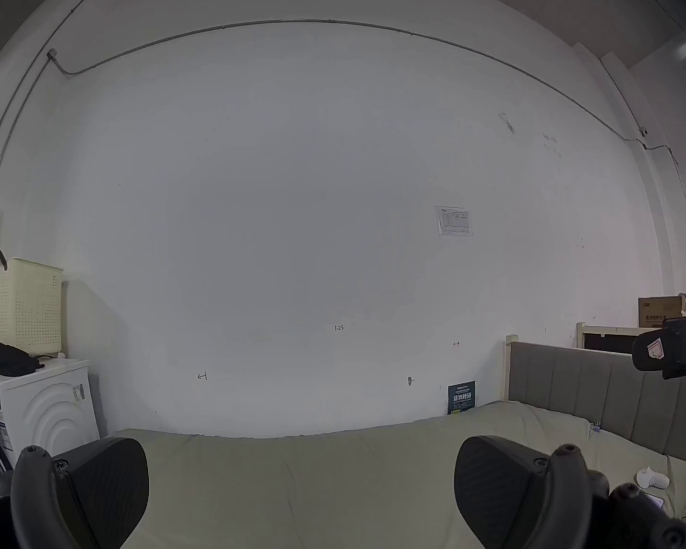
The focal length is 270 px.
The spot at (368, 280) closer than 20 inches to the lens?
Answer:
No.
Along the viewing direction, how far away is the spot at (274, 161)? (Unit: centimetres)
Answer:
~127.4 centimetres.
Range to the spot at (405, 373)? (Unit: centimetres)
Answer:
~123.0 centimetres.
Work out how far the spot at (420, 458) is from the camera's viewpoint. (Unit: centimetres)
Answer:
~77.9 centimetres.
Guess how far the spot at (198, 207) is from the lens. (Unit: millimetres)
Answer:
~1178 millimetres.
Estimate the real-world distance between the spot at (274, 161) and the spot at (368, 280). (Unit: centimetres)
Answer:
~74.9 centimetres.
